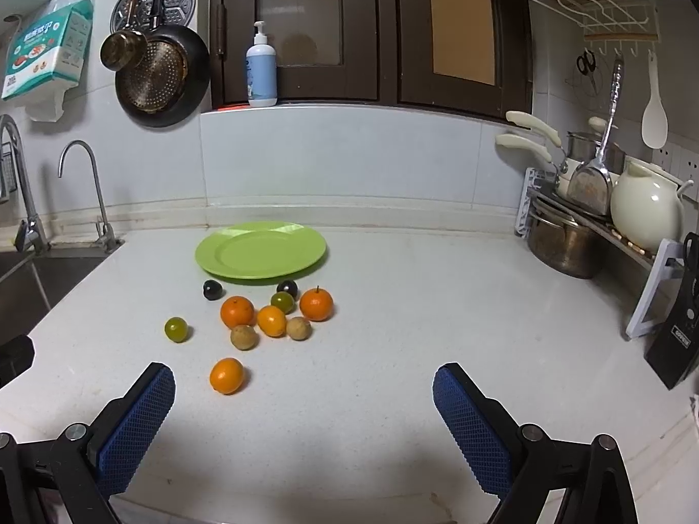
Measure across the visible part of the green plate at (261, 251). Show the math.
Real size ≈ 21.4 cm
Edge pixels: (194, 254), (327, 248)
Size in the image = sqrt((327 - 194)^2 + (254 - 248)^2) = 133 px
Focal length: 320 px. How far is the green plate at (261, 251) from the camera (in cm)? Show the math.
Distance = focal length * real size / size in the image = 320 * 21.4 / 133 = 51.5 cm
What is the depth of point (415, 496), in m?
0.176
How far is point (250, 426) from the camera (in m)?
0.240
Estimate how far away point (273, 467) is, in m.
0.205
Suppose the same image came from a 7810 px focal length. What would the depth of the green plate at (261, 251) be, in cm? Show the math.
Distance = focal length * real size / size in the image = 7810 * 21.4 / 133 = 1256.6 cm
